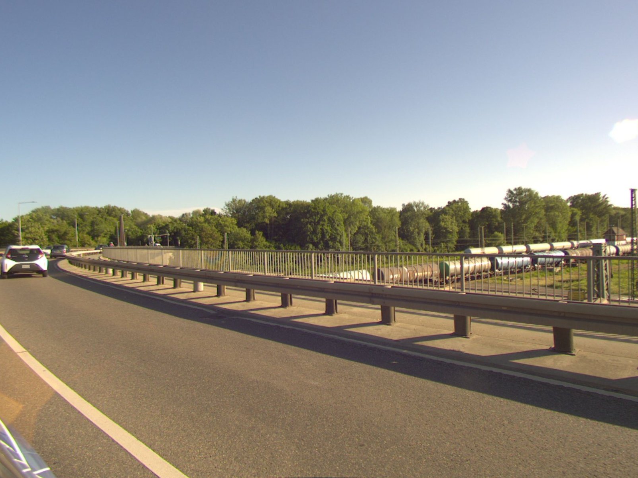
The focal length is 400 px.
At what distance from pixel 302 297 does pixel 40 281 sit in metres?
12.3

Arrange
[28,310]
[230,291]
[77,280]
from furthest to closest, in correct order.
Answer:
1. [77,280]
2. [230,291]
3. [28,310]

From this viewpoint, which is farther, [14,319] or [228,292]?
[228,292]

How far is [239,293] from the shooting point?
10370 millimetres

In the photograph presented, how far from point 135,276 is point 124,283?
1.22 metres

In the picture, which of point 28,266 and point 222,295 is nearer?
point 222,295

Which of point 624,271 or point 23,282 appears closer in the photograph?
point 624,271

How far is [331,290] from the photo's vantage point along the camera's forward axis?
7.23 meters

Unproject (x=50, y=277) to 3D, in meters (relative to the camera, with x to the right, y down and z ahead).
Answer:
(-12.27, 1.70, 18.33)

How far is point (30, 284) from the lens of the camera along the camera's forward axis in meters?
14.8

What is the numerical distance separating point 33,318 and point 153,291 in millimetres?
4049

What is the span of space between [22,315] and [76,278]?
10206mm

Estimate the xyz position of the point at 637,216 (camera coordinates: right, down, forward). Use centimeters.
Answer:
(3861, -264, 4776)

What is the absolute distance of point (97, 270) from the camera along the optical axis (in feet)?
66.6

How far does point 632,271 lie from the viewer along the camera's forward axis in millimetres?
6619

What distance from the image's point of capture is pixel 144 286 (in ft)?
42.4

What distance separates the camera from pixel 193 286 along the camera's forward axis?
12096mm

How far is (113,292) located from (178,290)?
2.40m

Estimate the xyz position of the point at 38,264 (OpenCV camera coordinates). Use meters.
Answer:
(-12.36, 1.10, 17.74)

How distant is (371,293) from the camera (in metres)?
6.61

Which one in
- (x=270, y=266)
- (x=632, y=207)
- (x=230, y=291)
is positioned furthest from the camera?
(x=632, y=207)

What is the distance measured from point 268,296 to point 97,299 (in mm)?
4693

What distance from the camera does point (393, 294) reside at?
251 inches
